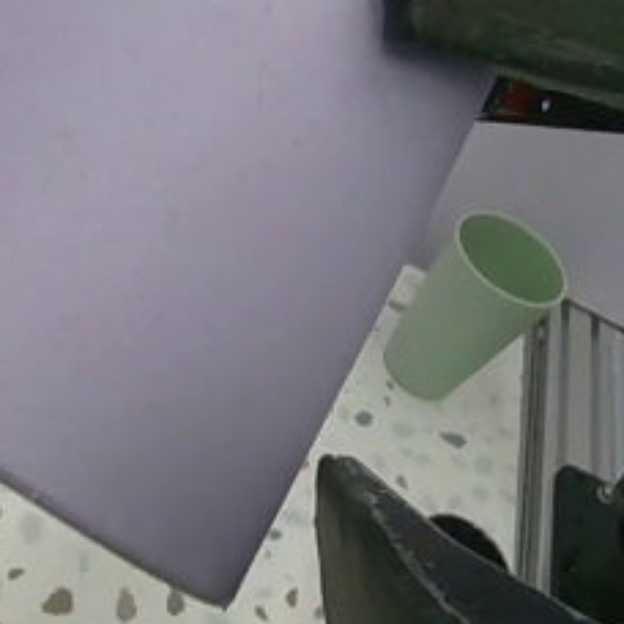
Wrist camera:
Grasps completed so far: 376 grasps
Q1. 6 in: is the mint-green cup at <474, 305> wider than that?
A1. no

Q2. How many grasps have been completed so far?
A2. So far, 376 grasps have been completed.

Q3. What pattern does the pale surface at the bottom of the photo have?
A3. It is speckled with grey, brown and greenish chips, like terrazzo.

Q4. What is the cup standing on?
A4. The cup is standing on a pale speckled surface.

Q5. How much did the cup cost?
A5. Can't tell from the photo.

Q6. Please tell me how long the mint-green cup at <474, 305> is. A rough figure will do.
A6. 6 in

